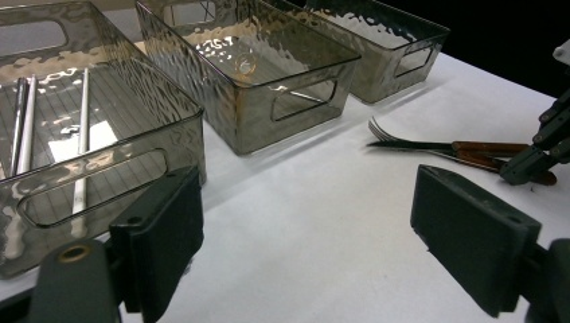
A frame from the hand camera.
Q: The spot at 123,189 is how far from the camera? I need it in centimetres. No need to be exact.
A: 24 cm
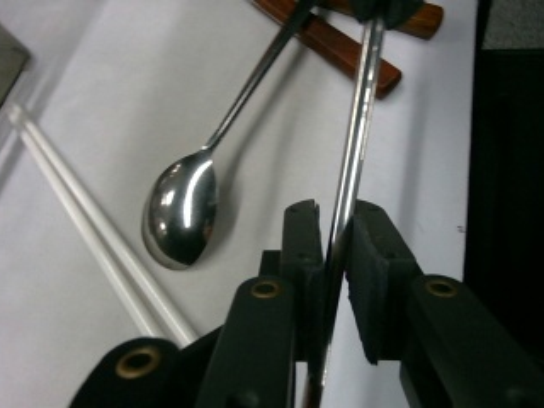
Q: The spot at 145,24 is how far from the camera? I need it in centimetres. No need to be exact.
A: 22 cm
